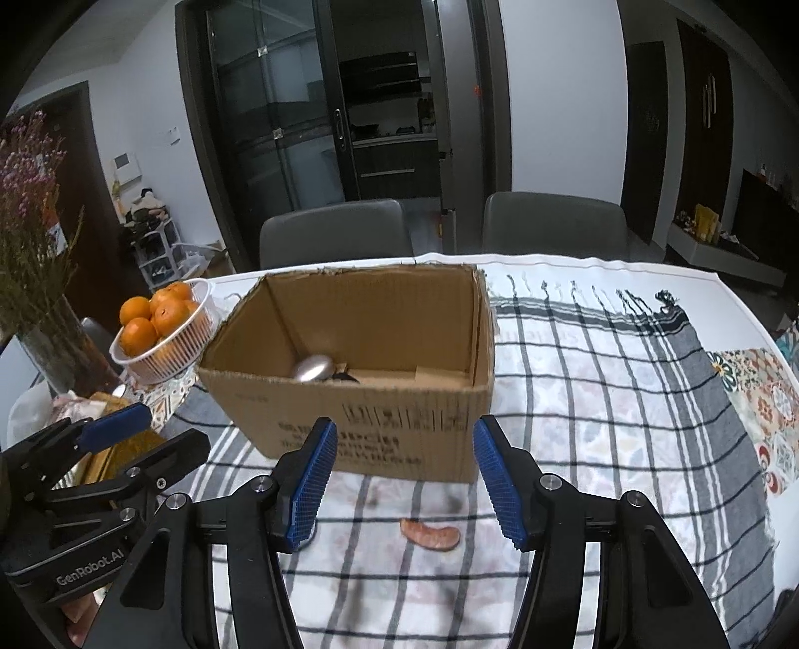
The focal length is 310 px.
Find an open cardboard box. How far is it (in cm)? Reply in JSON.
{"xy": [380, 430], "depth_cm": 20.8}
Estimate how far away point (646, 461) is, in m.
0.239
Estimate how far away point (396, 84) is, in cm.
241.1
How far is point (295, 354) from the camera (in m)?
0.376
